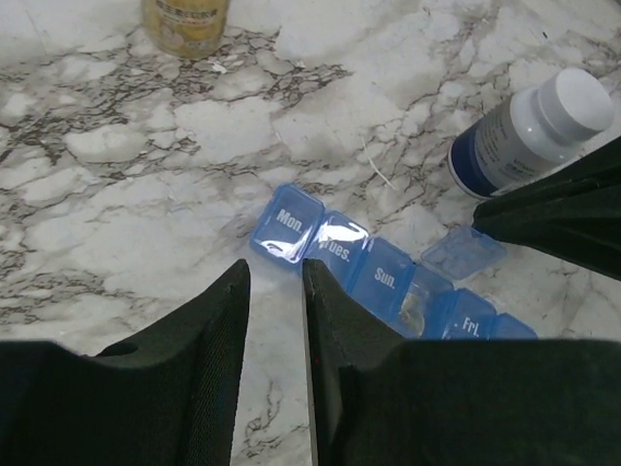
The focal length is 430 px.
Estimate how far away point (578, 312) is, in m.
0.287
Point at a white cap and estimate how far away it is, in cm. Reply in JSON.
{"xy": [575, 105], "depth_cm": 21.9}
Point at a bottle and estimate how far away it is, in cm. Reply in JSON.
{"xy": [537, 130], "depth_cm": 23.2}
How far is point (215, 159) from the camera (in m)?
0.245
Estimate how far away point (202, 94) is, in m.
0.256
